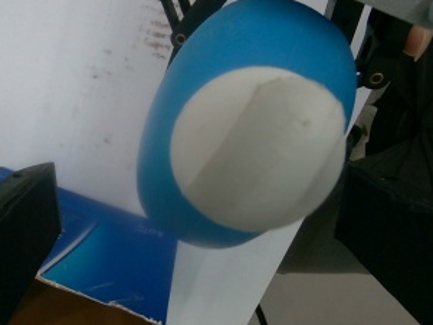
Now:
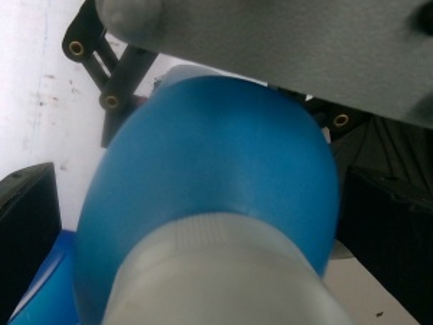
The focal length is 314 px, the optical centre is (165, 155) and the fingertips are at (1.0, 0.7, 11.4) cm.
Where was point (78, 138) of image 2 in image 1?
[125, 114]
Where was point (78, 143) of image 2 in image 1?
[125, 117]
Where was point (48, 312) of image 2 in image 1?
[83, 267]
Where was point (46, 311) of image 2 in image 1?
[82, 265]
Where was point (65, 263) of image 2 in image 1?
[100, 229]
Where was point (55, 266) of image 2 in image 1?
[89, 231]
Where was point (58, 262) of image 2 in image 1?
[92, 228]
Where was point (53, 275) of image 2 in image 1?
[89, 237]
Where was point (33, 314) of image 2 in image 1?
[71, 265]
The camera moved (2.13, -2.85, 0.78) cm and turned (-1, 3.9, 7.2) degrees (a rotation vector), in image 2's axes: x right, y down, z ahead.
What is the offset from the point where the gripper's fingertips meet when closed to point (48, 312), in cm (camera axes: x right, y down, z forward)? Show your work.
Same point in image 1: (83, 267)
Lens distortion: small
With the camera's turn undone = (83, 267) rotated by (1, -3.9, -7.2) degrees = (75, 274)
Shift in y = 274 - 312 = -38 px
Pixels from centre = 274 - 155 = 119 px
Depth = (focal length · move down - pixels from centre · move ahead) / shift = (314 · (-2.85) - 119 · 0.78) / (-38) = (-894.9 - 92.82) / (-38) = -987.72 / (-38) = 26.0 cm
Right of the camera ≈ -9.8 cm
Down from the camera ≈ 13.2 cm
Offset = (right, down, depth) - fingertips = (-9.8, 13.2, 26.0) - (1.0, 0.7, 11.4) = (-10.8, 12.5, 14.6) cm
Would closing now pinch that exact spot? no
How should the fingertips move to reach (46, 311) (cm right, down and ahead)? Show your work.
Same point in image 1: (82, 265)
Lens distortion: small
With the camera's turn undone = (82, 265) rotated by (1, -3.9, -7.2) degrees = (74, 272)
Shift in y = 272 - 311 = -39 px
Pixels from centre = 272 - 155 = 117 px
Depth = (focal length · move down - pixels from centre · move ahead) / shift = (314 · (-2.85) - 117 · 0.78) / (-39) = (-894.9 - 91.26) / (-39) = -986.16 / (-39) = 25.3 cm
Right of the camera ≈ -9.7 cm
Down from the camera ≈ 12.7 cm
Offset = (right, down, depth) - fingertips = (-9.7, 12.7, 25.3) - (1.0, 0.7, 11.4) = (-10.7, 12.0, 13.9) cm
Would closing now pinch that exact spot? no
